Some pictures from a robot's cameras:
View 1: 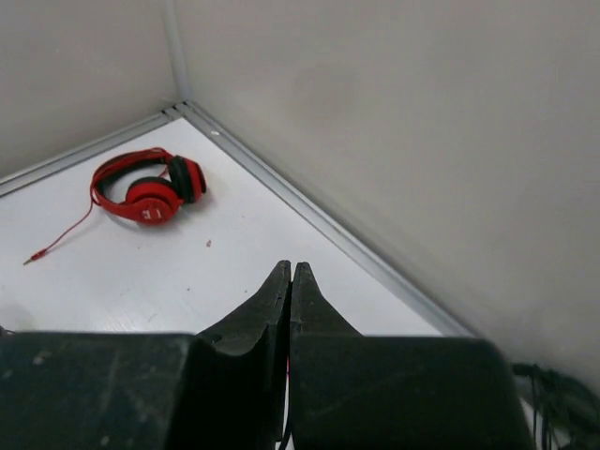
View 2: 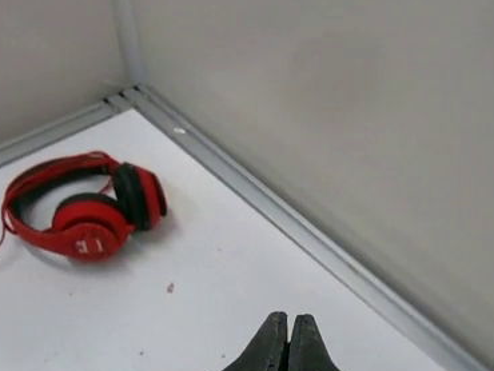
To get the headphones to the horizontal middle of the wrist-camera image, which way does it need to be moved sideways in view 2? Right
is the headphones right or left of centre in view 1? Left
